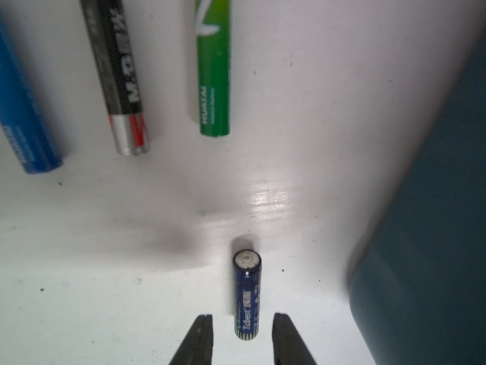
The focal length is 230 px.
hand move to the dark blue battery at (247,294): Right 0 mm, up 1 mm and forward 14 mm.
